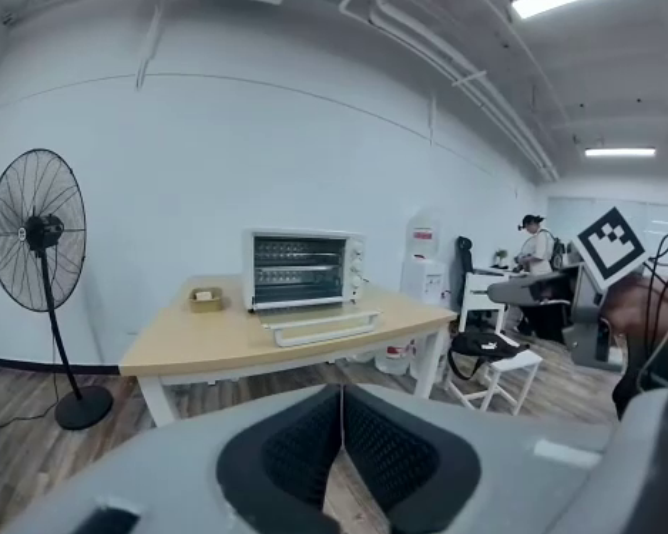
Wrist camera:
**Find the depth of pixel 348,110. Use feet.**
about 5.3 ft

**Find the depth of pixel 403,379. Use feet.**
about 4.8 ft

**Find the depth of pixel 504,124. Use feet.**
about 7.0 ft

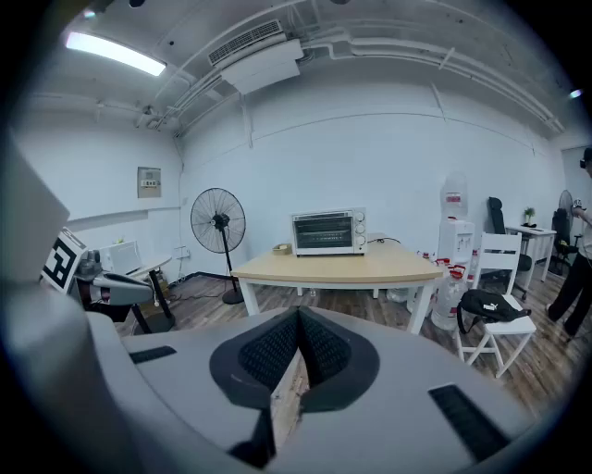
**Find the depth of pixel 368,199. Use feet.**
about 4.7 ft

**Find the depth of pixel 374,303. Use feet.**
about 4.4 ft

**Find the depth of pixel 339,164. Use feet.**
about 4.8 ft

